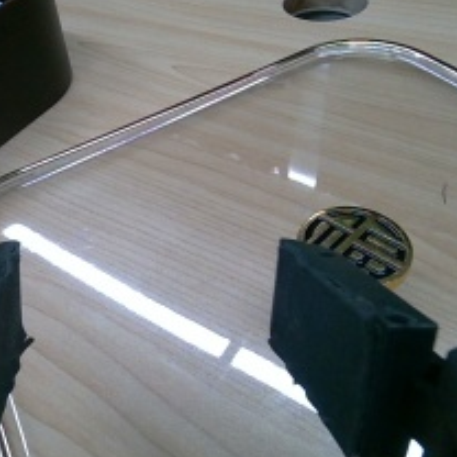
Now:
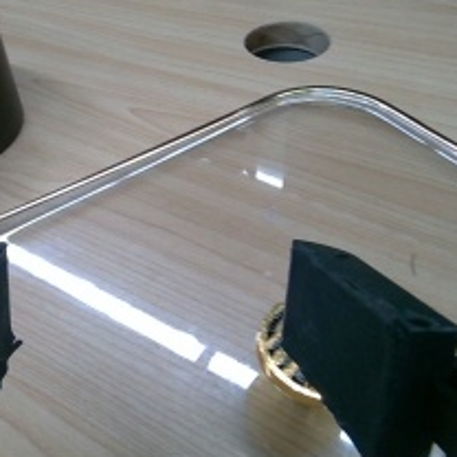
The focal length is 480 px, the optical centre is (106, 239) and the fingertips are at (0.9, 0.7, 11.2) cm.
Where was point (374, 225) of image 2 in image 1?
[407, 161]
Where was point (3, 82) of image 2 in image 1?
[55, 37]
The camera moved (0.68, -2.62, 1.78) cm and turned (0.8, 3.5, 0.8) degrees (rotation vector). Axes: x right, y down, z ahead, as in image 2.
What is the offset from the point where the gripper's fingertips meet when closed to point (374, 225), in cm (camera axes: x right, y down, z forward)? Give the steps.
Same point in image 1: (407, 161)
Lens distortion: small
With the camera's turn undone = (407, 161) rotated by (-0.8, -3.5, -0.8) degrees = (366, 167)
Disparity in y = 167 - 225 = -58 px
Pixels from centre = 167 - 239 = -72 px
Depth = (focal length * move down - pixels from centre * move ahead) / disparity = (480 * (-2.62) - (-72) * 1.78) / (-58) = (-1257.6 - (-128.16)) / (-58) = -1129.44 / (-58) = 19.5 cm
Right of the camera = (x - centre x) * depth / focal length = (374 - 106) * 19.5 / 480 = 10.9 cm
Down from the camera = (y - centre y) * depth / focal length = (225 - 239) * 19.5 / 480 = -0.6 cm
Offset = (right, down, depth) - fingertips = (10.9, -0.6, 19.5) - (0.9, 0.7, 11.2) = (10.0, -1.3, 8.3) cm
Between the fingers? no
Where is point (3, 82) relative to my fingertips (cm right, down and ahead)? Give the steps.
Same point in image 1: (55, 37)
Lens distortion: small
With the camera's turn undone = (55, 37) rotated by (-0.8, -3.5, -0.8) degrees = (23, 44)
Disparity in y = 44 - 82 = -38 px
Pixels from centre = 44 - 239 = -195 px
Depth = (focal length * move down - pixels from centre * move ahead) / disparity = (480 * (-2.62) - (-195) * 1.78) / (-38) = (-1257.6 - (-347.1)) / (-38) = -910.5 / (-38) = 24.0 cm
Right of the camera = (x - centre x) * depth / focal length = (3 - 106) * 24.0 / 480 = -5.2 cm
Down from the camera = (y - centre y) * depth / focal length = (82 - 239) * 24.0 / 480 = -7.8 cm
Offset = (right, down, depth) - fingertips = (-5.2, -7.8, 24.0) - (0.9, 0.7, 11.2) = (-6.1, -8.5, 12.8) cm
Between the fingers? no
